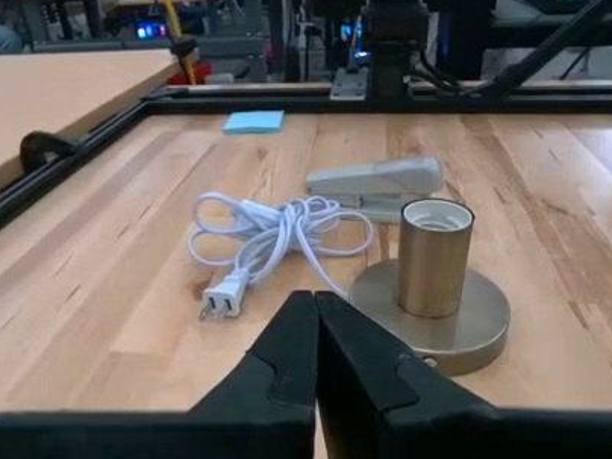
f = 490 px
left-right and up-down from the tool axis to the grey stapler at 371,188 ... right 7.0 centimeters, down 5.0 centimeters
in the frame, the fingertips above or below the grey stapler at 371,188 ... below
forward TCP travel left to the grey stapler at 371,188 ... 30.2 centimeters
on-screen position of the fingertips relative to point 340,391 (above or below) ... above
